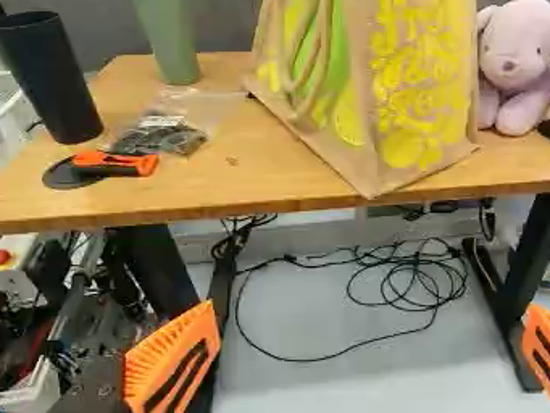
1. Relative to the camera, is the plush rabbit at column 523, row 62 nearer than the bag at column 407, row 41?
No.
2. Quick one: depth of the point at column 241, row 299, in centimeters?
129.4 cm.
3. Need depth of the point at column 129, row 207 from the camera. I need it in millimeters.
530 mm.
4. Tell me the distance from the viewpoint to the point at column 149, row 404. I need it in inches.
5.3 in.
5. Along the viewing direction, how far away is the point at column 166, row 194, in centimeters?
54.3 cm.
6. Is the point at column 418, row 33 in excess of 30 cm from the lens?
Yes.
